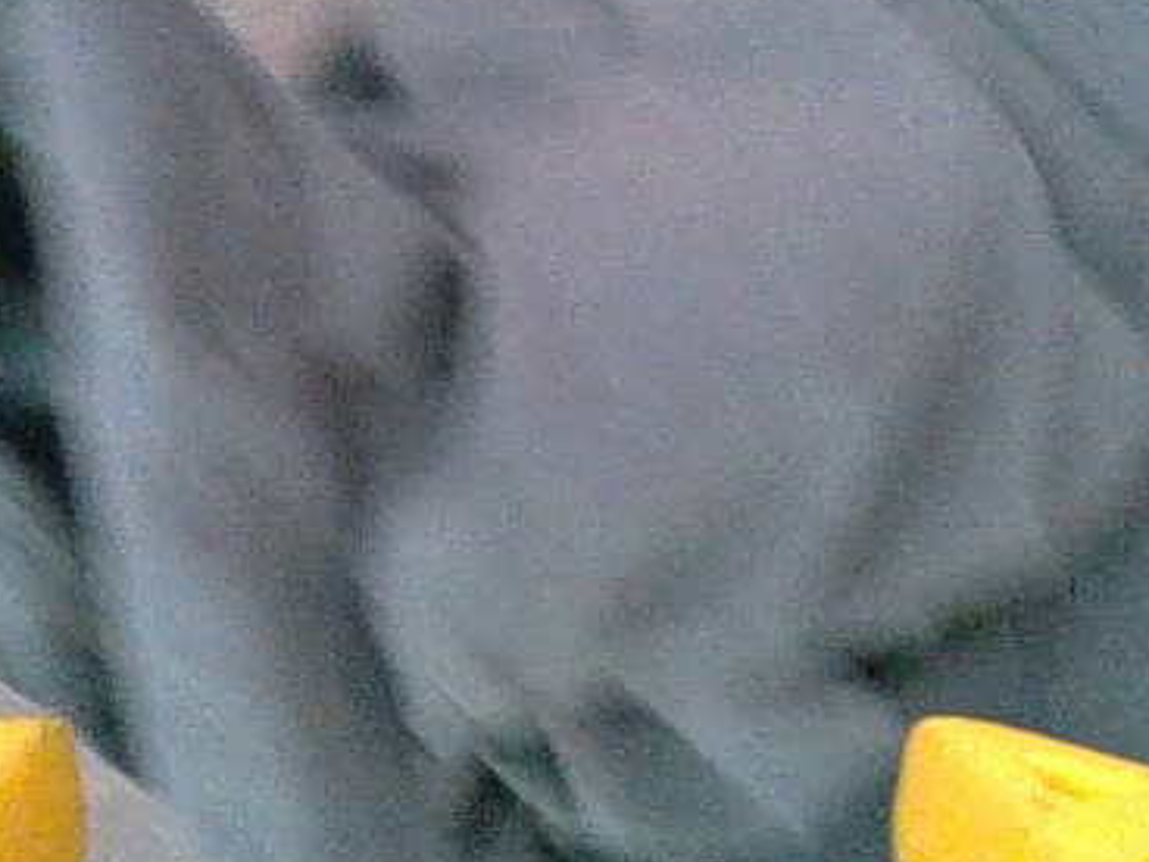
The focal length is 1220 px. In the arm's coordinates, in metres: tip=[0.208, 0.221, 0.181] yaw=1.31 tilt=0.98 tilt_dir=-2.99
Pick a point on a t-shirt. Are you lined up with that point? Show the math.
T-shirt: pixel (788, 298)
Where the gripper would land if it went straight down: (961, 816)
Offset right in the image ≈ 0.004 m
Offset up in the image ≈ 0.070 m
Image right, in the arm's axes = (cos(yaw), sin(yaw)) = (cos(1.31), sin(1.31)) = (0.258, 0.966)
Image up, in the arm's axes = (-sin(yaw), cos(yaw)) = (-0.966, 0.258)
Move = offset right * image right + offset up * image up = 0.004 * (0.258, 0.966) + 0.070 * (-0.966, 0.258) = (-0.067, 0.022) m
Goal = tip + move = (0.208, 0.221) + (-0.067, 0.022) = (0.141, 0.243) m
Distance to move = sqrt((-0.067)^2 + 0.022^2) = 0.071 m
Lined up (within 0.02 m)? 0.071 >= 0.02, so no
